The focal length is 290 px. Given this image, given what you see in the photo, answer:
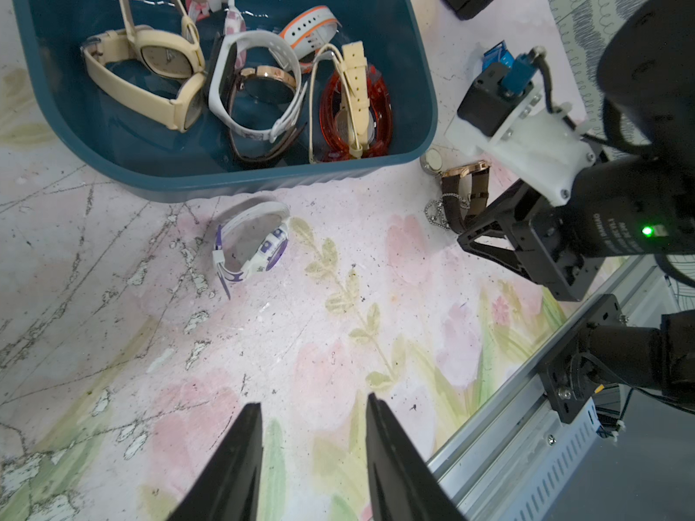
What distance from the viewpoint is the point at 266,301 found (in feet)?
0.702

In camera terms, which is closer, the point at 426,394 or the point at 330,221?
the point at 330,221

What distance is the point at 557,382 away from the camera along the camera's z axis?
0.362 m

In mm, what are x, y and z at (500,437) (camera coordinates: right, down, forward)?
(153, 168, 321)

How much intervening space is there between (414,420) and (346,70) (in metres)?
0.273

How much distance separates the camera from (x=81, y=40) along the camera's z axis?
0.164 meters

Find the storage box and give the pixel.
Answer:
(265,183)

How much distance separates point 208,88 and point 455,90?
29.3cm

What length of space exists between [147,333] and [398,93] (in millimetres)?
258

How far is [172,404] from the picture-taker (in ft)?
0.575

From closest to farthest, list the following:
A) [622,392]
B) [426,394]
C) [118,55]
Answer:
[118,55] < [426,394] < [622,392]

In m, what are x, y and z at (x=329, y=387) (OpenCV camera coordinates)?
(-0.016, 0.094, 0.232)

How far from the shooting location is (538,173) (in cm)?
20.4

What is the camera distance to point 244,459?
71 millimetres

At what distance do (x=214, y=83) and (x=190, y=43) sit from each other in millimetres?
23

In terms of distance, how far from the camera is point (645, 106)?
12.6 centimetres

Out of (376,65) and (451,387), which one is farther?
(451,387)

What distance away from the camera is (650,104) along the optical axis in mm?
125
